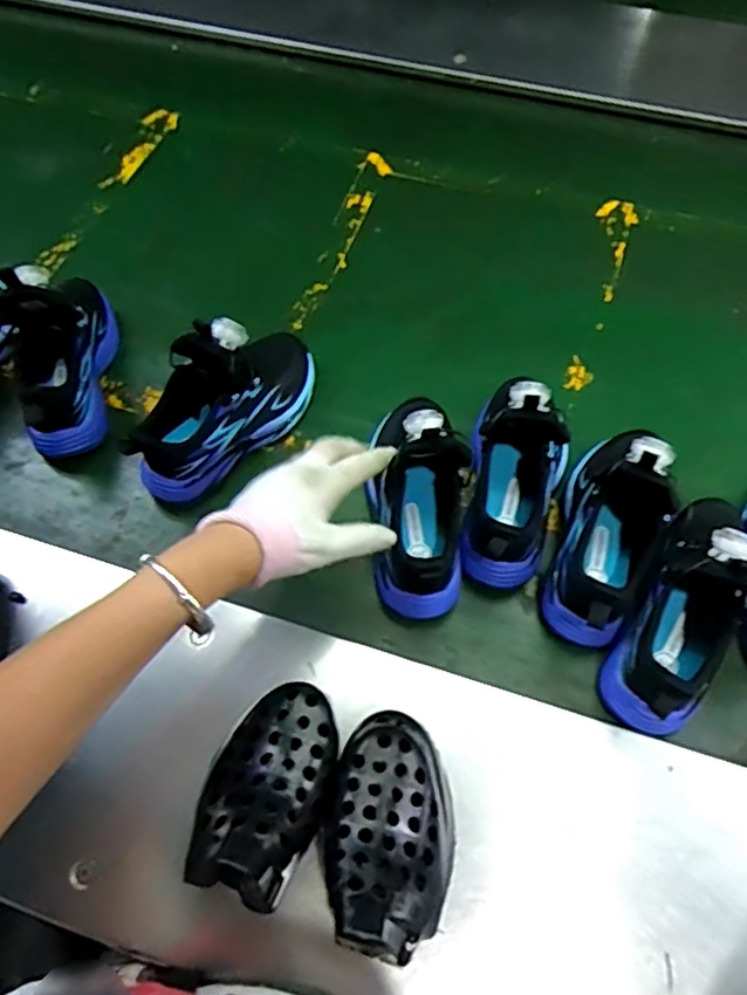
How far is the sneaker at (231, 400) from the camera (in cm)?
59.8
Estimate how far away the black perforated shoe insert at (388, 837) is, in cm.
42.5
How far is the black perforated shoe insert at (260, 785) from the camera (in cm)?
42.5
